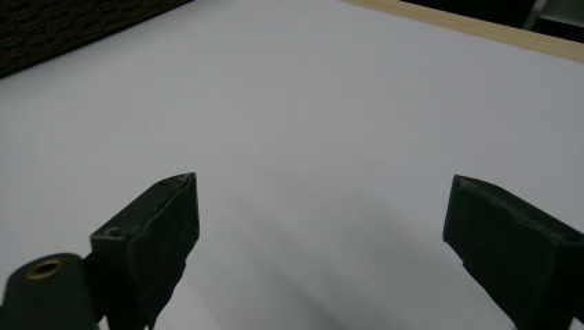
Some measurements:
Check whether the distance from the camera to the point at column 81, row 200 is below 30 cm.
[1] No
[2] Yes
[2]

Quick one: depth of the point at column 502, row 61?
[1] 17.9 cm
[2] 46.1 cm
[3] 28.7 cm
[3]

What's the depth to the point at column 55, row 121?
[1] 7.3 cm
[2] 11.2 cm
[3] 17.2 cm
[4] 26.6 cm
[4]

Checking: how far is the point at column 518, row 142 from my camera right now?
[1] 47.8 cm
[2] 10.0 cm
[3] 21.8 cm
[3]

